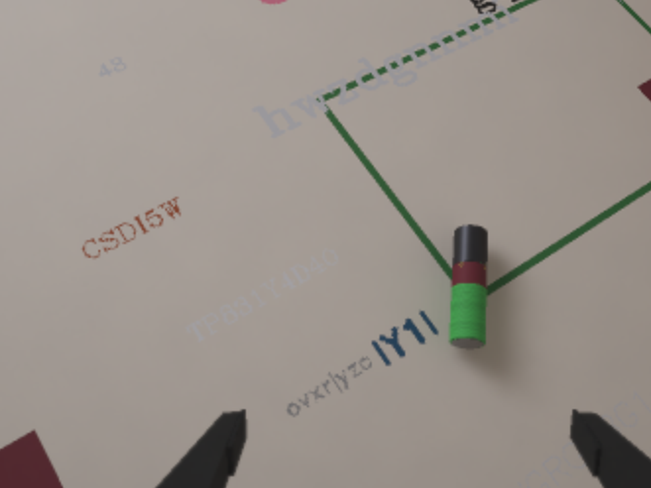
So is the battery at 469,288 further from the camera than 200 millimetres, would you say?
Answer: yep
Is the spot at 235,121 less than 700 millimetres away from where the picture was taken?
Answer: yep
The spot at 101,463 is how far from the camera in mm? A rough figure will do. Number only.
Answer: 232
